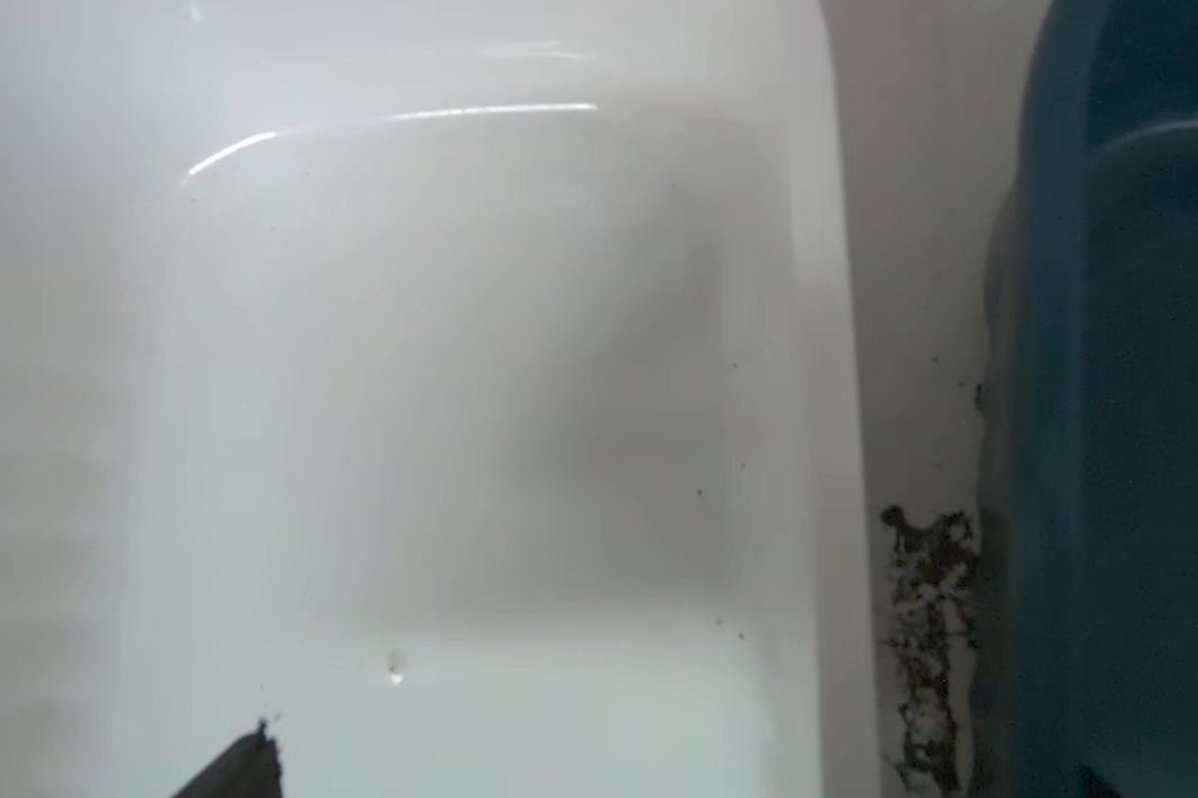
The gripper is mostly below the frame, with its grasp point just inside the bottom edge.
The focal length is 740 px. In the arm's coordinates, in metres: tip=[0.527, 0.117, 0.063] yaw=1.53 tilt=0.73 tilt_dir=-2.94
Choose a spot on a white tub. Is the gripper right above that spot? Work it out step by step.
White tub: at (269, 341)
Going straight down, the gripper lands at: (684, 701)
Error right in the picture ≈ -0.087 m
Error up in the picture ≈ 0.066 m
Picture right, in the arm's axes = (cos(yaw), sin(yaw)) = (cos(1.53), sin(1.53)) = (0.041, 0.999)
Picture up, in the arm's axes = (-sin(yaw), cos(yaw)) = (-0.999, 0.041)
Move = error right × picture right + error up × picture up = -0.087 × (0.041, 0.999) + 0.066 × (-0.999, 0.041) = (-0.070, -0.084) m
New position = tip + move = (0.527, 0.117) + (-0.070, -0.084) = (0.457, 0.033) m
Distance to move = √((-0.070)² + (-0.084)²) = 0.109 m
Lined up (within 0.02 m)? 0.109 ≥ 0.02, so no
